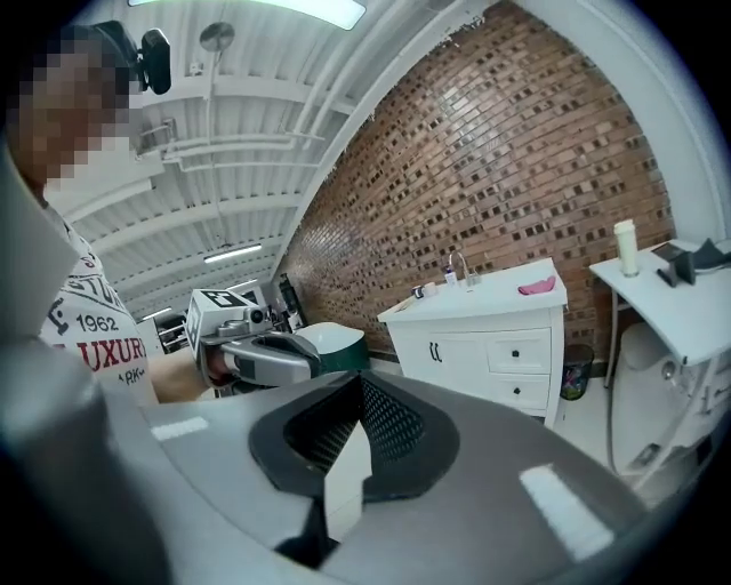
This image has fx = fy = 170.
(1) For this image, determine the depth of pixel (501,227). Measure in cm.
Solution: 90.6 cm
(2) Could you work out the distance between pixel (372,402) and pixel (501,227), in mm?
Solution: 1283 mm
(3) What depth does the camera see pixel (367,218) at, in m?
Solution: 1.799 m
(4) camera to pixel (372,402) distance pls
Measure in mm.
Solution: 86 mm
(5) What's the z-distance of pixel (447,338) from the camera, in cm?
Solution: 87.7 cm
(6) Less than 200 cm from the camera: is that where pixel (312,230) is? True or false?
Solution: False
